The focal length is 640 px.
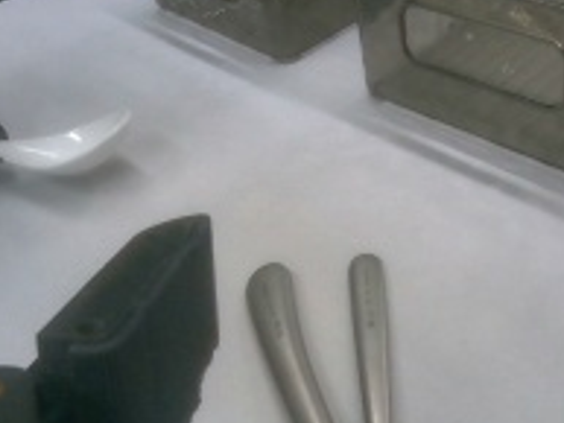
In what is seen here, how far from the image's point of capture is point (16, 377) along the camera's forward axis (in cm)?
7.0

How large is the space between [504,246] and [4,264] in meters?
0.21

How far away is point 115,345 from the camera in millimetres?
68

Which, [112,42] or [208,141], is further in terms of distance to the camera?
[112,42]

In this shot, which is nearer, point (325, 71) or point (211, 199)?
point (211, 199)

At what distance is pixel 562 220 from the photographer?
0.802ft

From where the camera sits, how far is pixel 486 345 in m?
0.21

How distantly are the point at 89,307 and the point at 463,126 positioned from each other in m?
0.25

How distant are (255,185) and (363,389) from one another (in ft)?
0.41

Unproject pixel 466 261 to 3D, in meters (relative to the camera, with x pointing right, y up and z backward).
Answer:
(0.072, -0.019, -0.240)

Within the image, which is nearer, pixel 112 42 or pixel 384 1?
pixel 384 1

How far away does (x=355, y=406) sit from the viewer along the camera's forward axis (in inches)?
8.09

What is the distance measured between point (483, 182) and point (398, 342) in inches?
3.58

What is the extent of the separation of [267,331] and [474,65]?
145 millimetres

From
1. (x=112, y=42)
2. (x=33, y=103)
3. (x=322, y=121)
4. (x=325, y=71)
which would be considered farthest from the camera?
(x=112, y=42)

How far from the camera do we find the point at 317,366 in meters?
0.22

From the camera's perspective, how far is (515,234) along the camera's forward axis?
245mm

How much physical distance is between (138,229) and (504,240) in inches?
6.26

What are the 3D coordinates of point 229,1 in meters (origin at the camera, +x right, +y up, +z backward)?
(-0.030, 0.125, -0.383)

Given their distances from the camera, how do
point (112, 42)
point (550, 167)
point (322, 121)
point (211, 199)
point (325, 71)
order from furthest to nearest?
point (112, 42) > point (325, 71) > point (322, 121) > point (211, 199) > point (550, 167)

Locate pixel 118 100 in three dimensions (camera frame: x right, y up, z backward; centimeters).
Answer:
(-9.3, 6.4, -38.3)

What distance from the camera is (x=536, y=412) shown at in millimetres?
189

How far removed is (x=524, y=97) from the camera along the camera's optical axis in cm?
25.4
